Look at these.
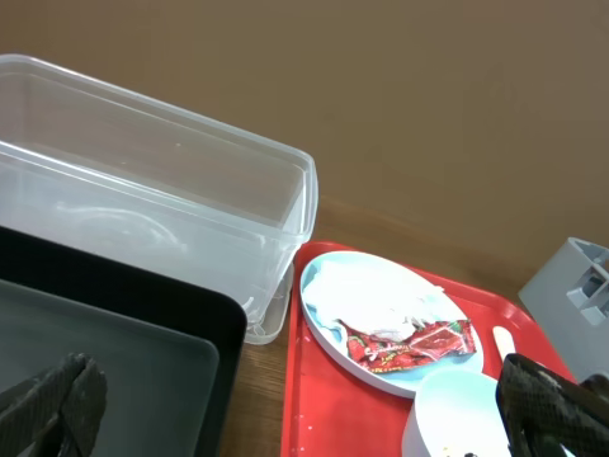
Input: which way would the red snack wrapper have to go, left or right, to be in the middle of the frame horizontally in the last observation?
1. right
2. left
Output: 2. left
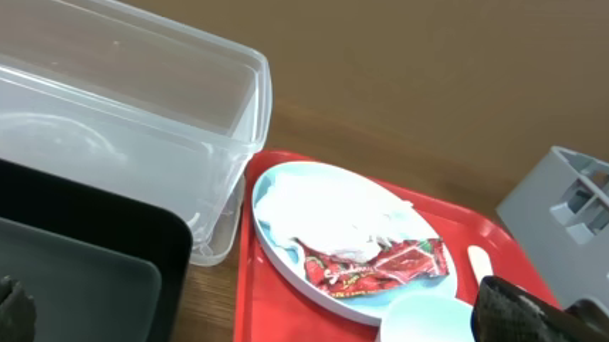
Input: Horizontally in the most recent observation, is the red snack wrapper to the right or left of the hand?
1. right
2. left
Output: 1. right
